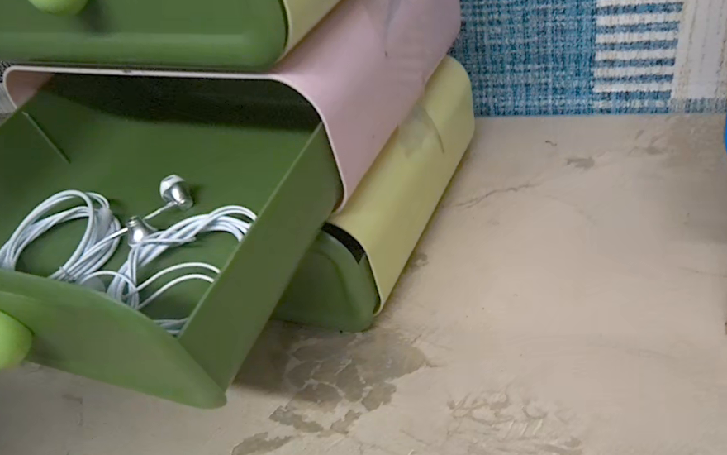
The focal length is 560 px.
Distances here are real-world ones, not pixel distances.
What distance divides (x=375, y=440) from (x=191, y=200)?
0.545 ft

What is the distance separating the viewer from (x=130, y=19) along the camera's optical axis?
287 millimetres

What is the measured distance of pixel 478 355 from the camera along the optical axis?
31.5cm

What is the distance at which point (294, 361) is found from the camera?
350 millimetres

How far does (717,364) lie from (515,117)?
295 millimetres

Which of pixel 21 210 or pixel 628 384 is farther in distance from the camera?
pixel 21 210

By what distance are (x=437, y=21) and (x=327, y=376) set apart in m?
0.22

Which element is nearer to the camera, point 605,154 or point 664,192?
point 664,192

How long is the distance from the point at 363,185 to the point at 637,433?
19.4 centimetres

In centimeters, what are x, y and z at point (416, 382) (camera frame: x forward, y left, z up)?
(31.2, -3.2, -8.3)

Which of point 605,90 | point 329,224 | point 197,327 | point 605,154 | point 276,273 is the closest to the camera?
point 197,327

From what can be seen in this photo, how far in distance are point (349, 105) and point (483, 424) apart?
0.541ft

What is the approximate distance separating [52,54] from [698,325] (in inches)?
14.27

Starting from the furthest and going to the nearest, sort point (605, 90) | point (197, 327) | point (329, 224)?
point (605, 90) → point (329, 224) → point (197, 327)

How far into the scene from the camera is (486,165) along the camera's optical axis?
0.46 metres

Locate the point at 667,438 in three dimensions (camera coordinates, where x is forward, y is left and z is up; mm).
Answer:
(243, -151, -96)

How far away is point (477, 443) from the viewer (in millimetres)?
271

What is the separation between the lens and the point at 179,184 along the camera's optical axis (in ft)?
1.15

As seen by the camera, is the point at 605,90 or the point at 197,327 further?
the point at 605,90

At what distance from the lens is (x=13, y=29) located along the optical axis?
1.053ft

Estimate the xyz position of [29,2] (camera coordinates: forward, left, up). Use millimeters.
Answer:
(284, 136, 84)

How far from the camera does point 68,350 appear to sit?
0.26m

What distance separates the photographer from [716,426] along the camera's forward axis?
0.788 ft
